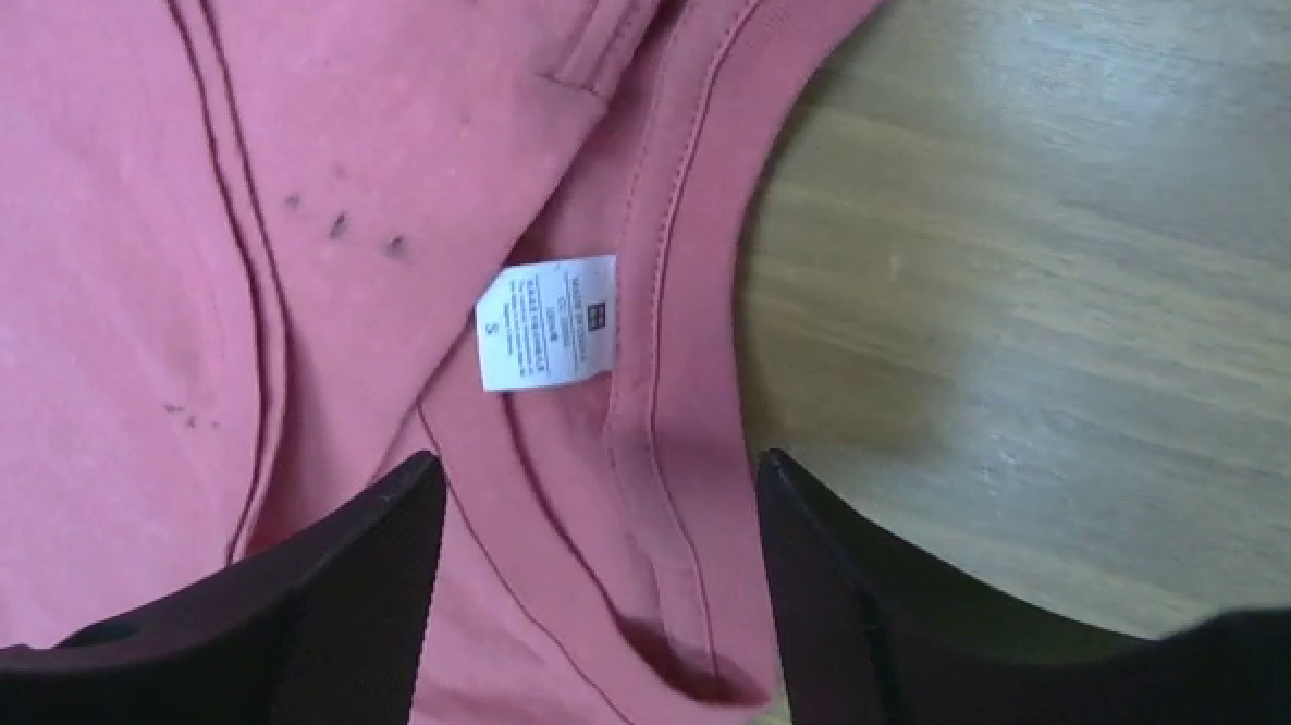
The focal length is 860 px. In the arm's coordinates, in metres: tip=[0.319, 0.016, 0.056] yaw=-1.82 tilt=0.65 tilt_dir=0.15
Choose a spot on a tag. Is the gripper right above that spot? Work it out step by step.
Tag: pixel (545, 318)
Spot straight below the gripper: (647, 408)
Offset right in the image ≈ -0.020 m
Offset up in the image ≈ 0.019 m
Image right, in the arm's axes = (cos(yaw), sin(yaw)) = (cos(-1.82), sin(-1.82)) = (-0.247, -0.969)
Image up, in the arm's axes = (-sin(yaw), cos(yaw)) = (0.969, -0.247)
Move = offset right · image right + offset up · image up = -0.020 · (-0.247, -0.969) + 0.019 · (0.969, -0.247) = (0.023, 0.015) m
New position = tip + move = (0.319, 0.016) + (0.023, 0.015) = (0.342, 0.031) m
Length of the move = √(0.023² + 0.015²) = 0.027 m
Lined up (within 0.02 m)? 0.027 ≥ 0.02, so no
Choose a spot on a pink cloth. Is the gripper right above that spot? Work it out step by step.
Pink cloth: pixel (268, 85)
Spot straight below the gripper: (647, 408)
Offset right in the image ≈ -0.085 m
Offset up in the image ≈ 0.066 m
Image right, in the arm's axes = (cos(yaw), sin(yaw)) = (cos(-1.82), sin(-1.82)) = (-0.247, -0.969)
Image up, in the arm's axes = (-sin(yaw), cos(yaw)) = (0.969, -0.247)
Move = offset right · image right + offset up · image up = -0.085 · (-0.247, -0.969) + 0.066 · (0.969, -0.247) = (0.085, 0.066) m
New position = tip + move = (0.319, 0.016) + (0.085, 0.066) = (0.404, 0.082) m
Length of the move = √(0.085² + 0.066²) = 0.108 m
Lined up (within 0.02 m)? 0.108 ≥ 0.02, so no
